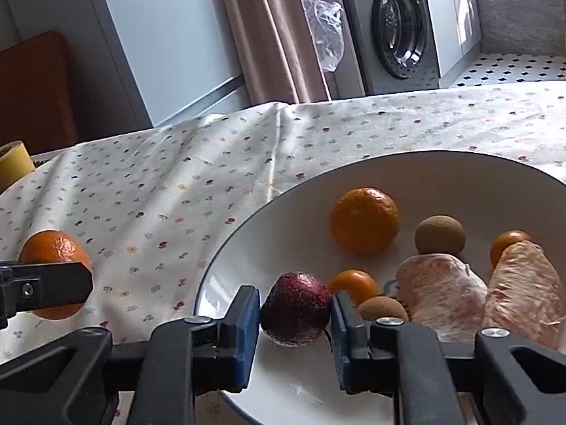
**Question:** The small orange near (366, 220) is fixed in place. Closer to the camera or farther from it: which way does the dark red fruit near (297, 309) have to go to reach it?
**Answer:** farther

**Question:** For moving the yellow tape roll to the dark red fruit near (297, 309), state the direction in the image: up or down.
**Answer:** down

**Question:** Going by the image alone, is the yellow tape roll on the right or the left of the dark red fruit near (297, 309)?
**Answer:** left

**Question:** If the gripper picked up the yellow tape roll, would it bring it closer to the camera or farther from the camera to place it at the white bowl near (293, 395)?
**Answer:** closer

